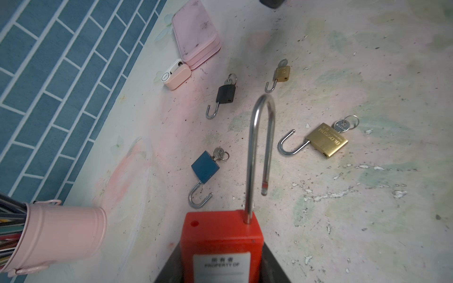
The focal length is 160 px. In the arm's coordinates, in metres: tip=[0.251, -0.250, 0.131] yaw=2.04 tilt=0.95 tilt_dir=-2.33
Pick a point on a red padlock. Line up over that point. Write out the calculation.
Red padlock: pixel (222, 242)
Going straight down, the gripper lands at: (218, 246)
Gap right in the picture ≈ 0.013 m
Gap up in the picture ≈ 0.004 m
Picture right, in the arm's axes = (cos(yaw), sin(yaw)) = (cos(2.04), sin(2.04)) = (-0.452, 0.892)
Picture up, in the arm's axes = (-sin(yaw), cos(yaw)) = (-0.892, -0.452)
Move = gap right * picture right + gap up * picture up = 0.013 * (-0.452, 0.892) + 0.004 * (-0.892, -0.452) = (-0.009, 0.010) m
Goal = tip + move = (0.251, -0.250) + (-0.009, 0.010) = (0.242, -0.240) m
Distance to move = sqrt((-0.009)^2 + 0.010^2) = 0.013 m
Already lined up (within 0.02 m)? 0.013 < 0.02, so yes
